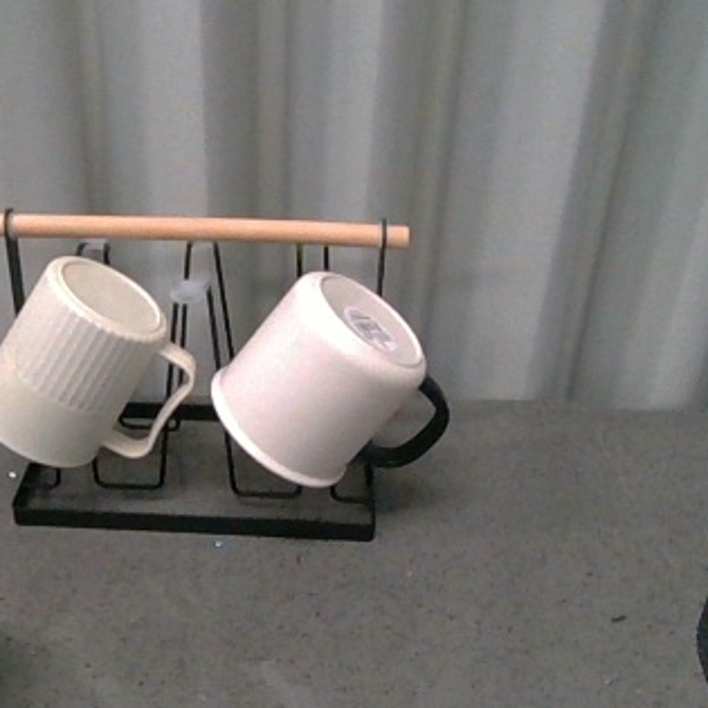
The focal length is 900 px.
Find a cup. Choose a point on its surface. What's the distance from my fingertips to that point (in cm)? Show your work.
Where the fingertips would meet: pixel (309, 603), depth ≈ 10.0 cm
Cup: pixel (86, 336), depth ≈ 47.2 cm
Forward = object depth - fingertip depth = 47.2 - 10.0 = 37.2 cm
Right of the fingertips ≈ -8.8 cm
Down from the fingertips ≈ -5.7 cm
Distance = sqrt(forward^2 + right^2 + down^2) = sqrt(37.2^2 + (-8.8)^2 + (-5.7)^2) = 38.6 cm
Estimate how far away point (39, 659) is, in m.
0.466
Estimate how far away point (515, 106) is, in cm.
61.3
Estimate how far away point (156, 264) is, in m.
0.571
